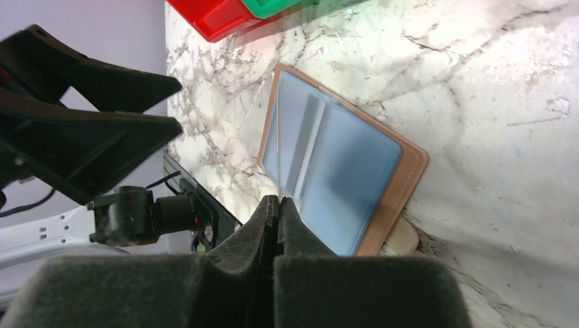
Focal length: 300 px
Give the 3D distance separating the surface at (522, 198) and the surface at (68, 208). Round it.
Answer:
81 centimeters
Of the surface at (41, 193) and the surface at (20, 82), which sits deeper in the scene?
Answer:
Farther: the surface at (41, 193)
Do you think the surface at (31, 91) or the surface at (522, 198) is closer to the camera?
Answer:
The surface at (522, 198) is closest.
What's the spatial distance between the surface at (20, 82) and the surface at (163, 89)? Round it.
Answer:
It comes to 10 centimeters.
